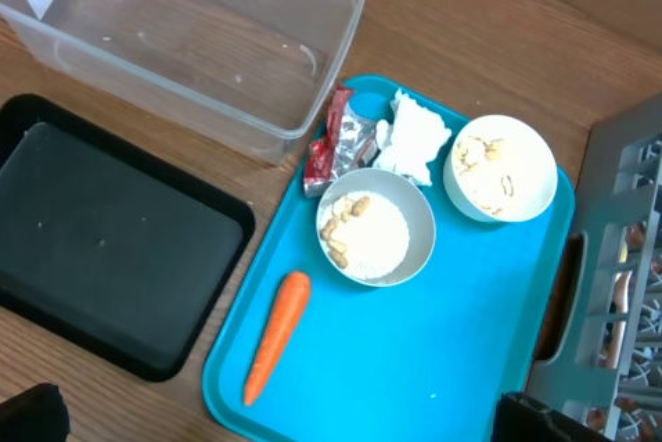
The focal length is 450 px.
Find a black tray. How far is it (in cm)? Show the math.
Pixel: (68, 226)
Edge pixels: (35, 322), (127, 143)
Span in pixels = sqrt((127 - 35)^2 + (322 - 143)^2) = 201 px
Physical span: about 19.7 cm
Depth = focal length * physical span / span in pixels = 450 * 19.7 / 201 = 44.1 cm
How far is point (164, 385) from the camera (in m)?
0.428
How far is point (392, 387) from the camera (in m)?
0.452
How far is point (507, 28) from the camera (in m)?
0.570
